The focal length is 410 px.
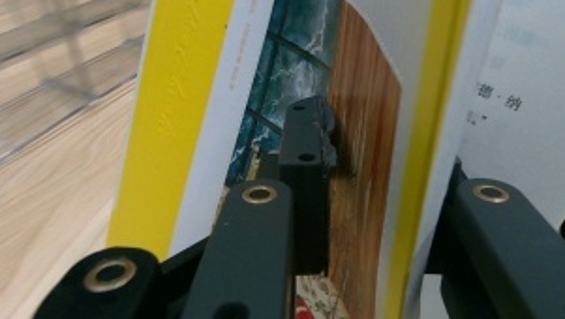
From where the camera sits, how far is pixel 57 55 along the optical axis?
34.9cm

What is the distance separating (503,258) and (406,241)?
0.02 metres

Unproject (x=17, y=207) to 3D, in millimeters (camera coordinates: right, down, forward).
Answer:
(-141, 25, 233)

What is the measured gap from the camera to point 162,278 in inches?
2.64

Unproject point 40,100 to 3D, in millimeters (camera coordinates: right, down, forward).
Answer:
(-170, -42, 301)

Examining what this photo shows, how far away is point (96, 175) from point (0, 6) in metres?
0.27

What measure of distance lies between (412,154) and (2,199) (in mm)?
240

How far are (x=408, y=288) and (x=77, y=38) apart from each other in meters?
0.38

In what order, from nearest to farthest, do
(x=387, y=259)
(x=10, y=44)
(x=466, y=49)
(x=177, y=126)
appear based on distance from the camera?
(x=466, y=49) < (x=387, y=259) < (x=177, y=126) < (x=10, y=44)

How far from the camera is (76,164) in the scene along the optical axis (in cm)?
25.9

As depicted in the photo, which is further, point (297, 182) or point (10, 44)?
point (10, 44)

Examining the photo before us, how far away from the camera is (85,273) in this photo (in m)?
0.06

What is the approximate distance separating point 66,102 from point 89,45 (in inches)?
3.41

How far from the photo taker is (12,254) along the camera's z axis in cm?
21.2

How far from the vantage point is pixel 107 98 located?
0.31 m

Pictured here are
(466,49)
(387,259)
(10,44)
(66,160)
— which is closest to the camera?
(466,49)

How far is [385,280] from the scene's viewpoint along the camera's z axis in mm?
86

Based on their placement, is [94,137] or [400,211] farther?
[94,137]

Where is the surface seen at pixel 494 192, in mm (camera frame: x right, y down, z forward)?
(41, 6, 76)

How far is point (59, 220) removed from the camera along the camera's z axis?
0.23m

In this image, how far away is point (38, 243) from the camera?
217 millimetres

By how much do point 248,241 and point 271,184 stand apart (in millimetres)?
17

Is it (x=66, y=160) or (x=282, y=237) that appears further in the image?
(x=66, y=160)
